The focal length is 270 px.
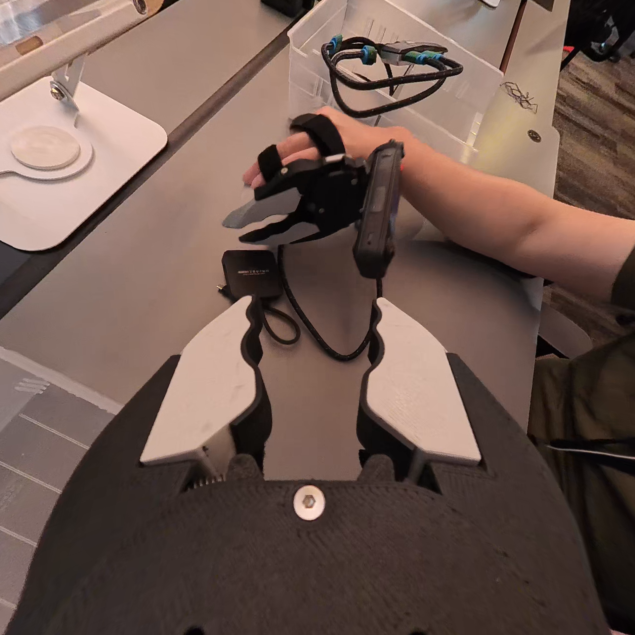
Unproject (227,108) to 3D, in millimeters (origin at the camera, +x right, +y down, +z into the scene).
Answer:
(-135, -312, 398)

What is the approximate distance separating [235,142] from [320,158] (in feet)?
0.739

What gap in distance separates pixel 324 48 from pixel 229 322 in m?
0.398

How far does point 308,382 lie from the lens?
0.300m

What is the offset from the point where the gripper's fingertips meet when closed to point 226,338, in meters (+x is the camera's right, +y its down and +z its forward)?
(-0.033, 0.017, -0.046)

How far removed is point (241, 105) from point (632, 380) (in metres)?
0.665

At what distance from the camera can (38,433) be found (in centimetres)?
23.0

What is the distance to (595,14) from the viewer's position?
1293 mm

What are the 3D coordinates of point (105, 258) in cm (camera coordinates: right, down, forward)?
(-23.1, -6.4, 28.9)

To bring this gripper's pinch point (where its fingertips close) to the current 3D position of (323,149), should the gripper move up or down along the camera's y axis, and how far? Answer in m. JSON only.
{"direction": "up", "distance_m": 0.147}

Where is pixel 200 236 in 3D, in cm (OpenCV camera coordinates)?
(-14.3, -9.8, 32.4)

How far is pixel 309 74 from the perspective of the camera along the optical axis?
13.88 inches

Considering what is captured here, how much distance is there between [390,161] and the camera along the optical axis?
0.231m

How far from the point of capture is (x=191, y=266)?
1.017 feet

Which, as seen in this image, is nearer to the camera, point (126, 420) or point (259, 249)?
point (126, 420)

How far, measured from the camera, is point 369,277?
23.7cm

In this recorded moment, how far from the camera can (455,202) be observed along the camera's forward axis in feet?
1.068

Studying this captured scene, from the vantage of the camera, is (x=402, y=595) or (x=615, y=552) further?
(x=615, y=552)

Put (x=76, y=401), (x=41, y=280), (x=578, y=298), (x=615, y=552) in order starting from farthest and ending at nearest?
(x=578, y=298) > (x=615, y=552) > (x=41, y=280) > (x=76, y=401)

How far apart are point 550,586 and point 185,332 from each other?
0.992ft

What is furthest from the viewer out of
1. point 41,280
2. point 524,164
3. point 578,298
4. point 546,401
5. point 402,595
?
point 578,298

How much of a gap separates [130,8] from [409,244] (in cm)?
37.3

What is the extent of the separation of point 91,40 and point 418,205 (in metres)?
0.339

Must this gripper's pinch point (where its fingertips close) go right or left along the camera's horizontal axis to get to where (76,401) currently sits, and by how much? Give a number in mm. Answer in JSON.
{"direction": "left", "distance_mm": 220}

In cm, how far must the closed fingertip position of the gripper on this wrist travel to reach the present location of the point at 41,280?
30.4

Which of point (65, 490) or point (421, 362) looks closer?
point (65, 490)

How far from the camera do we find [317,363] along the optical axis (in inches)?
12.17
